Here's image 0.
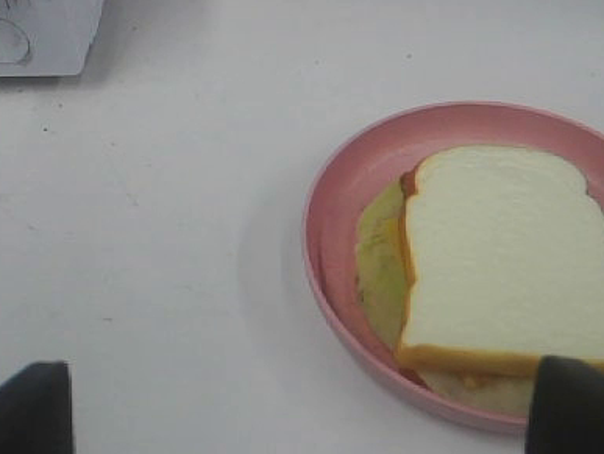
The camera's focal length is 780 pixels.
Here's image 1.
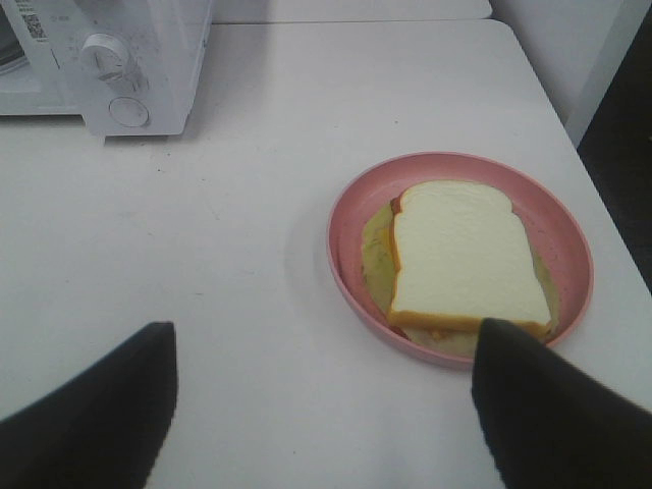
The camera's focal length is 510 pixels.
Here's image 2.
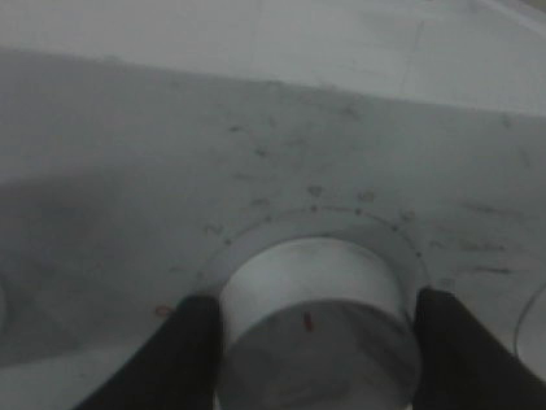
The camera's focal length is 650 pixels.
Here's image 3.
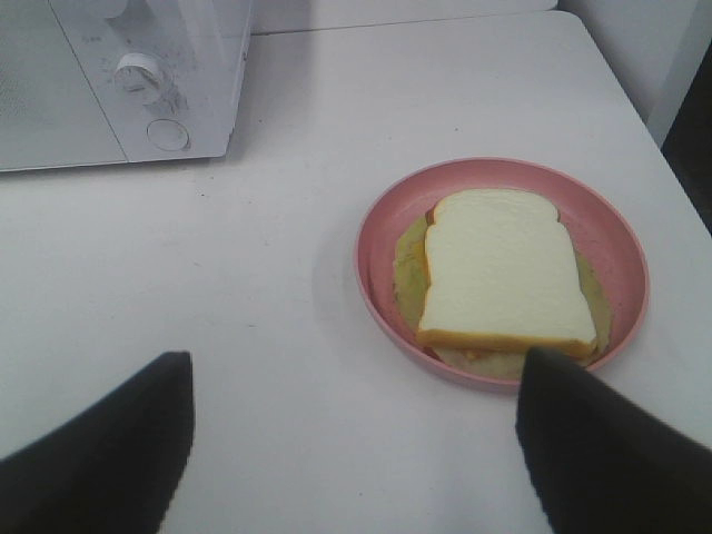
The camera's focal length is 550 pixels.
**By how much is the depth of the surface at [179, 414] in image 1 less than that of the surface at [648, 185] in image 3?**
0.128 m

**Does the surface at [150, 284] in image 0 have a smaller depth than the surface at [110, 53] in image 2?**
No

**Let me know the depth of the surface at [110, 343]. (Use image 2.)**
0.125 m

